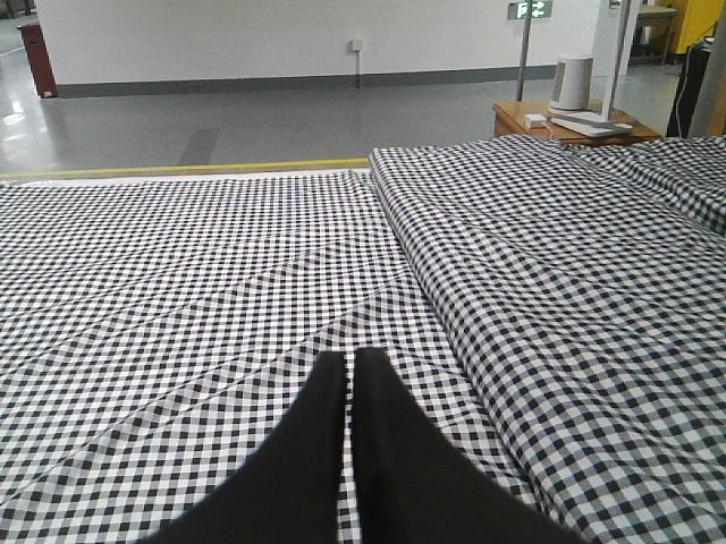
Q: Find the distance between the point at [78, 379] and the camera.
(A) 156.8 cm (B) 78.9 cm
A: (B)
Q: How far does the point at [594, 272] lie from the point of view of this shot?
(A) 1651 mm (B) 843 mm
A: (B)
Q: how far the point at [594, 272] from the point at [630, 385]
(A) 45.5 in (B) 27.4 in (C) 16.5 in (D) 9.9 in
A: (D)
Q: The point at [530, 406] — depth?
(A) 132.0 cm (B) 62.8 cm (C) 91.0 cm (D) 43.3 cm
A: (B)
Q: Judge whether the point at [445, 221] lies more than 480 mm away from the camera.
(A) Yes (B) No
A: (A)
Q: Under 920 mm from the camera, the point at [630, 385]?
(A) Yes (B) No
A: (A)
